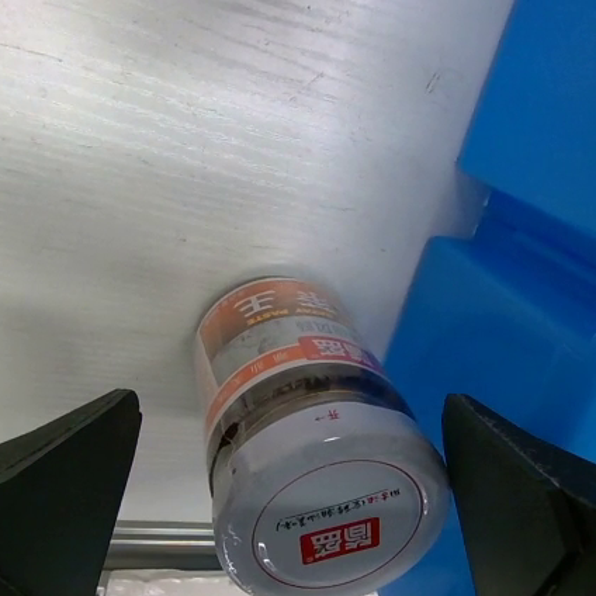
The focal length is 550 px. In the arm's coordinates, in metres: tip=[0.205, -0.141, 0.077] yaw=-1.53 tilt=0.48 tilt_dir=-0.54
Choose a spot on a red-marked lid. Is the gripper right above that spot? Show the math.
Red-marked lid: pixel (326, 487)
Spot straight below the gripper: (287, 404)
Gap right in the picture ≈ 0.002 m
Gap up in the picture ≈ -0.004 m
Picture right, in the arm's axes = (cos(yaw), sin(yaw)) = (cos(-1.53), sin(-1.53)) = (0.041, -0.999)
Picture up, in the arm's axes = (-sin(yaw), cos(yaw)) = (0.999, 0.041)
Move = gap right × picture right + gap up × picture up = 0.002 × (0.041, -0.999) + (-0.004) × (0.999, 0.041) = (-0.004, -0.002) m
Goal = tip + move = (0.205, -0.141) + (-0.004, -0.002) = (0.201, -0.143) m
Length of the move = √((-0.004)² + (-0.002)²) = 0.004 m
Lined up (within 0.02 m)? 0.004 < 0.02, so yes
